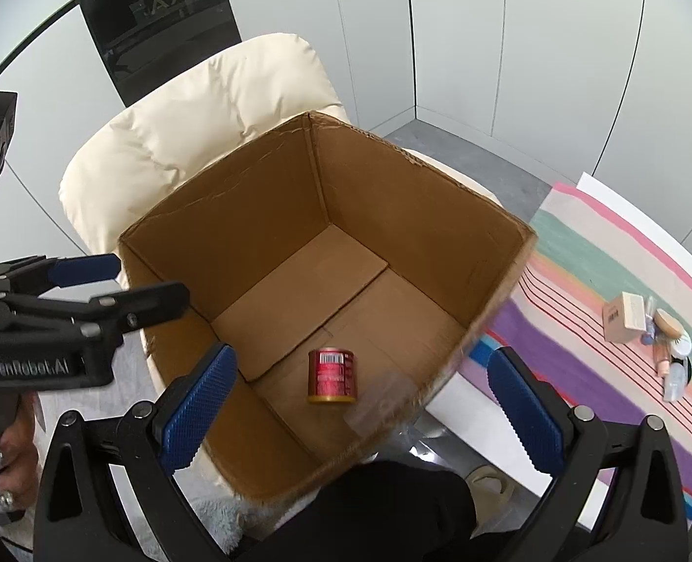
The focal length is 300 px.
point x=232, y=328-point x=365, y=90 closer to camera: Point x=232, y=328.
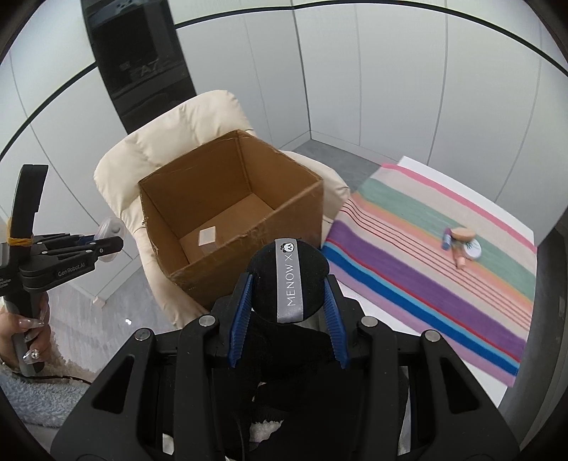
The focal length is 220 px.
point x=202, y=285-point x=320, y=69 closer to camera: Point x=202, y=285.
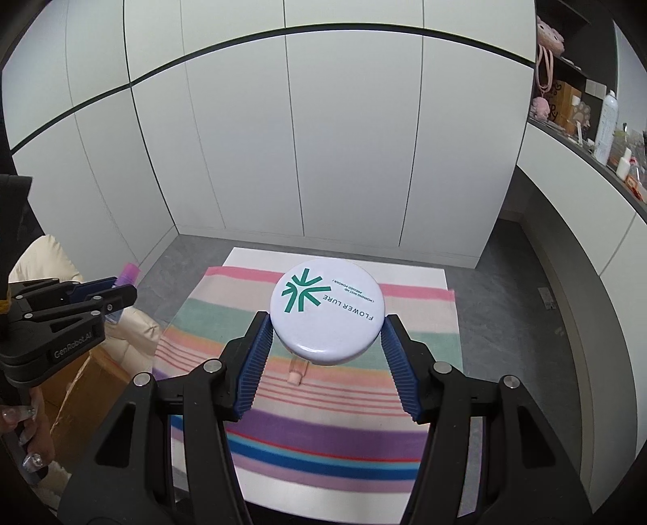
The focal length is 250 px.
point x=326, y=179-point x=394, y=116 closer to camera: Point x=394, y=116.
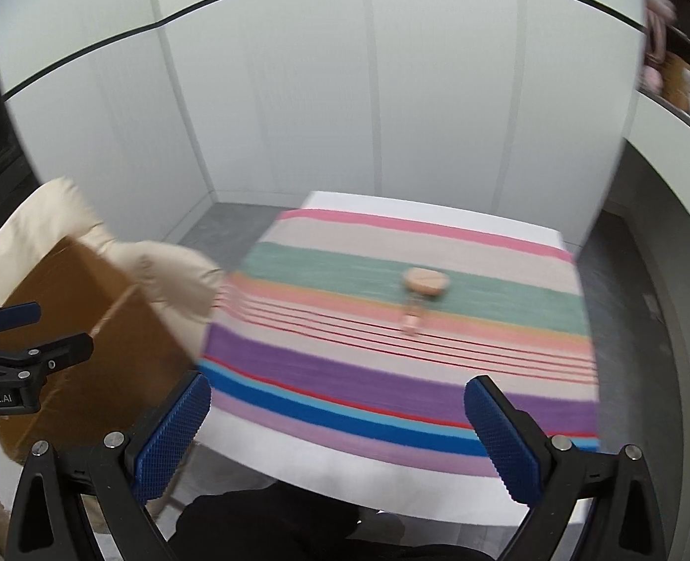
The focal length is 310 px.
point x=479, y=222-point x=132, y=93 closer to camera: Point x=479, y=222.
